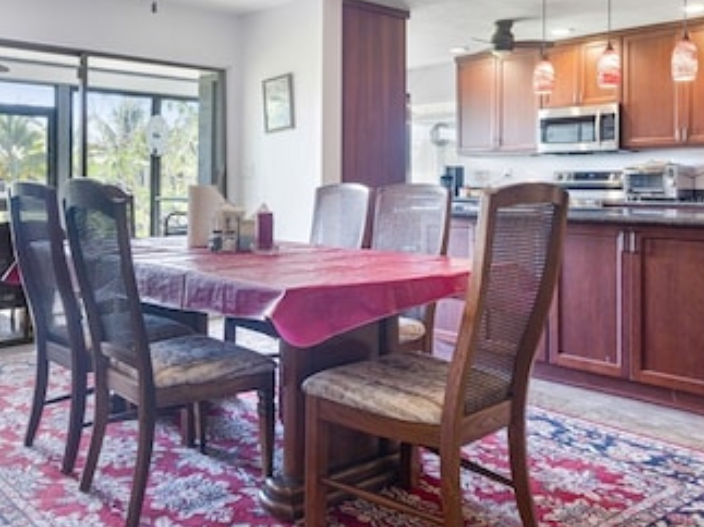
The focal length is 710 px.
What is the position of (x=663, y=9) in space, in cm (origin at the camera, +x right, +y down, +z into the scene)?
(241, -200, 581)

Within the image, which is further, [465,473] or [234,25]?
[234,25]

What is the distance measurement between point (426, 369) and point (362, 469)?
1.38ft

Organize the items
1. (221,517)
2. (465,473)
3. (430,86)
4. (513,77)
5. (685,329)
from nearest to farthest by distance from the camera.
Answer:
(221,517), (465,473), (685,329), (513,77), (430,86)

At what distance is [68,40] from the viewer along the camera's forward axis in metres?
4.61

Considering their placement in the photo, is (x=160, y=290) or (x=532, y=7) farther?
(x=532, y=7)

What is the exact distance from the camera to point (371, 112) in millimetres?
5385

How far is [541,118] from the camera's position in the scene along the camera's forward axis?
22.7 ft

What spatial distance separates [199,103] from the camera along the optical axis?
5.65 meters

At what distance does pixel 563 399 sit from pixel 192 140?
11.4ft

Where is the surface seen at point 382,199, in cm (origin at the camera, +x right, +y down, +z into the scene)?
(13, -31, 339)

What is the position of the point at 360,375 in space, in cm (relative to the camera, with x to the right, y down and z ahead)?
(2, 33, 212)

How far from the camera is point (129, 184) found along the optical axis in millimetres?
5268

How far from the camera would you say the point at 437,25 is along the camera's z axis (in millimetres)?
6136

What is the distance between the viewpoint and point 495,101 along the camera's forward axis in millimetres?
7287

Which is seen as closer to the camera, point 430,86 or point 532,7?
point 532,7

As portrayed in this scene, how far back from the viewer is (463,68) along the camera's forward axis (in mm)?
7527

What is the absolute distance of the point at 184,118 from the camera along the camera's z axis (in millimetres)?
5565

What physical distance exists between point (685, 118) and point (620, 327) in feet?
10.4

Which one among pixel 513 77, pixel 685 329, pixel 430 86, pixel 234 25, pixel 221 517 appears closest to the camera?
pixel 221 517

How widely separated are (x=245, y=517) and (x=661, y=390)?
2322 mm

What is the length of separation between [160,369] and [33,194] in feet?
2.63

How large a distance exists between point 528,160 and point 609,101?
3.51 ft
